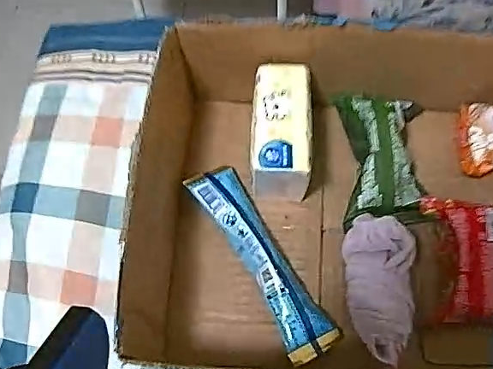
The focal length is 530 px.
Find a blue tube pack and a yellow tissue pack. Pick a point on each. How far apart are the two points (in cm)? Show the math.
Blue tube pack: at (260, 262), depth ≈ 38.9 cm
Yellow tissue pack: at (283, 130), depth ≈ 39.4 cm
Difference in the image plane ≈ 10.1 cm
Depth difference = 39.4 - 38.9 = 0.5 cm
Distance = sqrt(difference in the image plane^2 + depth difference^2) = sqrt(10.1^2 + 0.5^2) = 10.1 cm
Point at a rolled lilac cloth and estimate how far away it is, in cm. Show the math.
Position in the image: (382, 273)
Edge pixels: (345, 291), (414, 292)
Apparent span = sqrt((414 - 345)^2 + (292 - 291)^2) = 69 px
Physical span ≈ 5.2 cm
Distance = focal length * physical span / apparent span = 530 * 5.2 / 69 = 39.9 cm
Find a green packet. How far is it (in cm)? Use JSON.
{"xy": [377, 150], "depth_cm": 41.1}
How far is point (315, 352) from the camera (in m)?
0.37
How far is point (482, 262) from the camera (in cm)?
38.6
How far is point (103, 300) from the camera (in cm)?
39.3
